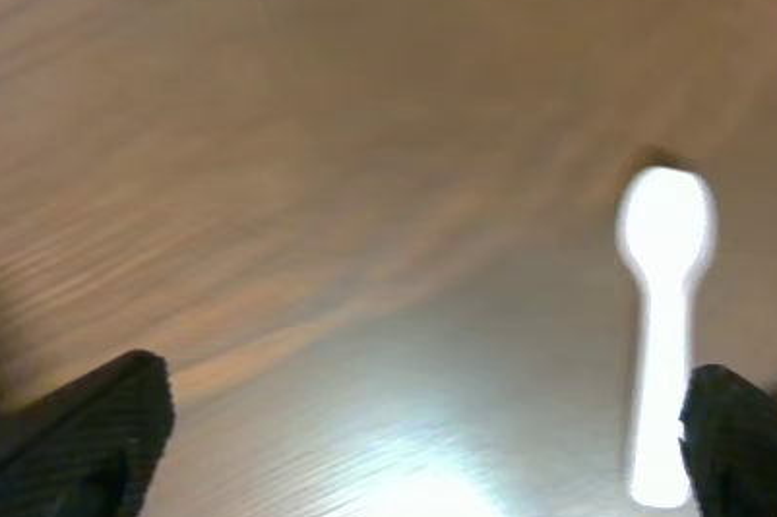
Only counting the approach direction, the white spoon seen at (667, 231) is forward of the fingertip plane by 18.5 cm.
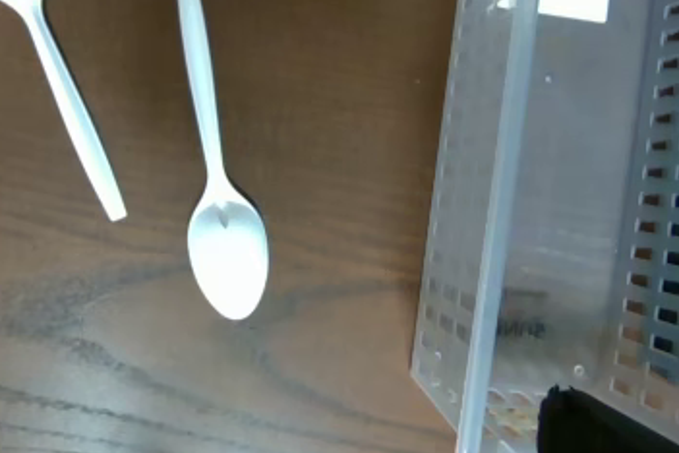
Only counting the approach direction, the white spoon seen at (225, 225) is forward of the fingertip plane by 19.4 cm.
